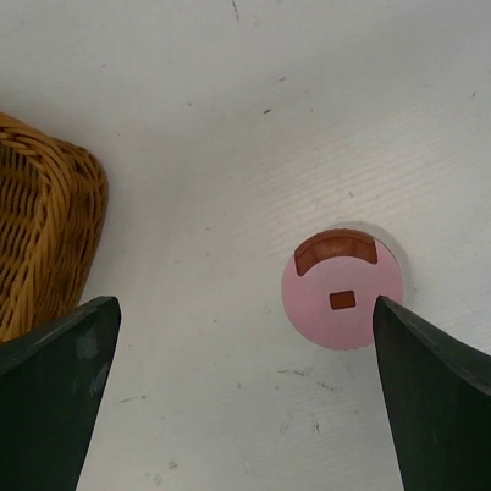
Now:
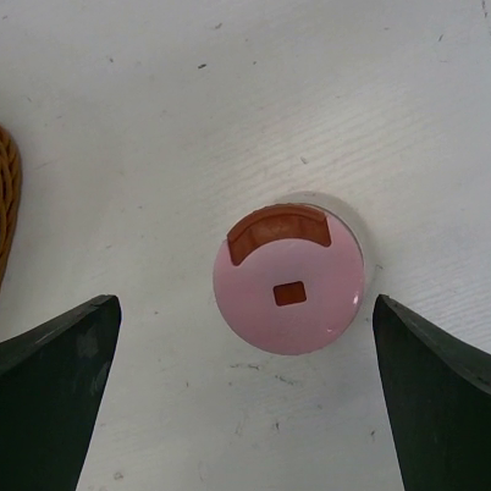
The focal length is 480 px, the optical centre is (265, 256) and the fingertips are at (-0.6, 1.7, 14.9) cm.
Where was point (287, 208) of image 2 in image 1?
[343, 232]
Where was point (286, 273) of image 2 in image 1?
[340, 284]
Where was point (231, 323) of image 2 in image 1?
[294, 322]
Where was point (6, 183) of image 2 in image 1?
[96, 204]
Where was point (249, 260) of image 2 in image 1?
[311, 272]
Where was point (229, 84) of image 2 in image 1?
[289, 128]
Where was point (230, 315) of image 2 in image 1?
[293, 316]
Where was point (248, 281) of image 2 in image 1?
[310, 289]
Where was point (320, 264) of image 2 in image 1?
[368, 278]
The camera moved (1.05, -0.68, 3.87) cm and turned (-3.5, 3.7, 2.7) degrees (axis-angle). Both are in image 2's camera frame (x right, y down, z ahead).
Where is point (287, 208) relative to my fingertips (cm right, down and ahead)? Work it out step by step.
In image 1: (343, 232)
Lens distortion: small
With the camera's turn undone = (343, 232) rotated by (3.5, -3.7, -2.7) degrees = (310, 200)
Parallax in x = 310 - 287 = 23 px
Pixels from centre = 310 - 265 = 45 px
Depth = (focal length × move right - pixels from centre × move ahead) / parallax = (480 × 1.05 - 45 × 3.87) / 23 = (504 - 174.15) / 23 = 329.85 / 23 = 14.3 cm
Right of the camera = (x - centre x) × depth / focal length = (287 - 265) × 14.3 / 480 = 0.7 cm
Down from the camera = (y - centre y) × depth / focal length = (208 - 256) × 14.3 / 480 = -1.4 cm
From the fingertips = (right, down, depth) - fingertips = (0.7, -1.4, 14.3) - (-0.6, 1.7, 14.9) = (1.3, -3.1, -0.6) cm
Between the fingers? no
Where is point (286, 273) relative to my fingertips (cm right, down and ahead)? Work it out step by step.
In image 1: (340, 284)
Lens distortion: small
With the camera's turn undone = (340, 284) rotated by (3.5, -3.7, -2.7) degrees = (309, 252)
Parallax in x = 309 - 286 = 23 px
Pixels from centre = 309 - 265 = 44 px
Depth = (focal length × move right - pixels from centre × move ahead) / parallax = (480 × 1.05 - 44 × 3.87) / 23 = (504 - 170.28) / 23 = 333.72 / 23 = 14.5 cm
Right of the camera = (x - centre x) × depth / focal length = (286 - 265) × 14.5 / 480 = 0.6 cm
Down from the camera = (y - centre y) × depth / focal length = (273 - 256) × 14.5 / 480 = 0.5 cm
From the fingertips = (right, down, depth) - fingertips = (0.6, 0.5, 14.5) - (-0.6, 1.7, 14.9) = (1.2, -1.2, -0.4) cm
Between the fingers? maybe
